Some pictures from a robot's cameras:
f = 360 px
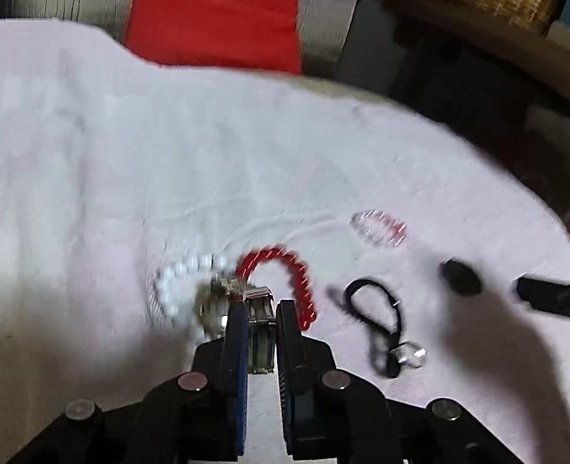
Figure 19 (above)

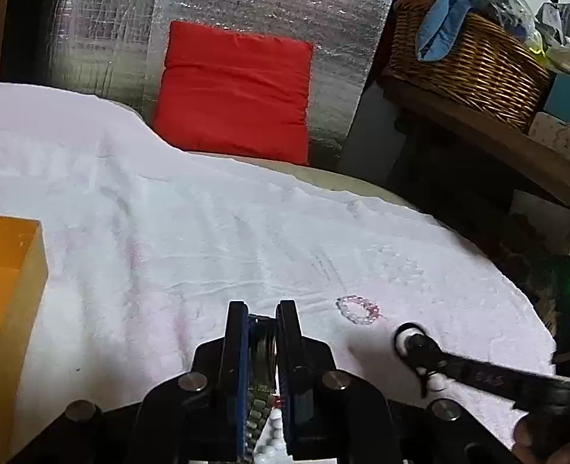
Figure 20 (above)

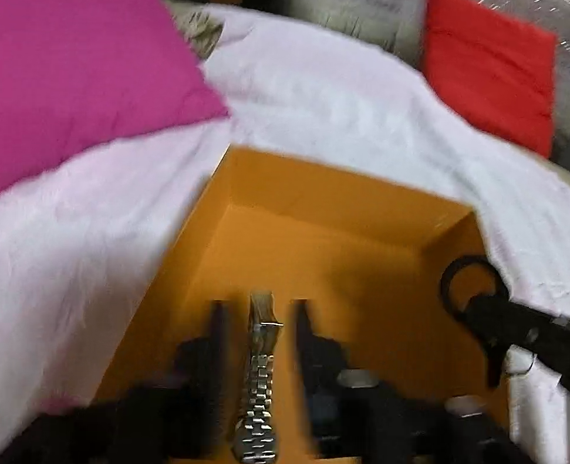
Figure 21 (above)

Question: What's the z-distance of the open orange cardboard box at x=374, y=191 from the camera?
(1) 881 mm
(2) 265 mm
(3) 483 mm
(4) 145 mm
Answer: (2) 265 mm

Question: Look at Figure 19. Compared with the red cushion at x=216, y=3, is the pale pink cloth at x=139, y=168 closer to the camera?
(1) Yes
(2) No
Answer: (1) Yes

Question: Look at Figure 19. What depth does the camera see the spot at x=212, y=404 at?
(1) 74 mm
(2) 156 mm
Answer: (1) 74 mm

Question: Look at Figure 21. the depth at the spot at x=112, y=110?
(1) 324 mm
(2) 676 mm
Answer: (1) 324 mm

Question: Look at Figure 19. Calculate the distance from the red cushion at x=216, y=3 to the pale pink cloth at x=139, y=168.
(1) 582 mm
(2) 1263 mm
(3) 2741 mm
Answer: (1) 582 mm

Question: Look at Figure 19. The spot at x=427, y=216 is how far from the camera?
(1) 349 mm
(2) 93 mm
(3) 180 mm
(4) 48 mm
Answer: (1) 349 mm

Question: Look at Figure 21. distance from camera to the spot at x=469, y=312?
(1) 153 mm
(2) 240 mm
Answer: (1) 153 mm

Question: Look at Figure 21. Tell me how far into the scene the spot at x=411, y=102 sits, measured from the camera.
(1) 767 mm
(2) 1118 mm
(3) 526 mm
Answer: (3) 526 mm

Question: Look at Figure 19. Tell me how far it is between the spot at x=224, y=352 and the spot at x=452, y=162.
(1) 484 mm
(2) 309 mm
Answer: (1) 484 mm

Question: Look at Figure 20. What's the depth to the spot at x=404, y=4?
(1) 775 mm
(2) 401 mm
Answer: (1) 775 mm

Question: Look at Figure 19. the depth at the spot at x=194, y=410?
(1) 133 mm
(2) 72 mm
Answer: (2) 72 mm

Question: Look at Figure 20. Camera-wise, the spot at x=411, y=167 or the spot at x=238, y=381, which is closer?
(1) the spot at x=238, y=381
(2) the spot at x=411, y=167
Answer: (1) the spot at x=238, y=381

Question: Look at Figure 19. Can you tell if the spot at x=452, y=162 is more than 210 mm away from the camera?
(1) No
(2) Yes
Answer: (2) Yes

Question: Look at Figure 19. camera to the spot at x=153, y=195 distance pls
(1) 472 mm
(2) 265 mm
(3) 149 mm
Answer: (2) 265 mm

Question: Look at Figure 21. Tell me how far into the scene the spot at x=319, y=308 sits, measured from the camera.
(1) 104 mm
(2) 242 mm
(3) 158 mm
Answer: (2) 242 mm

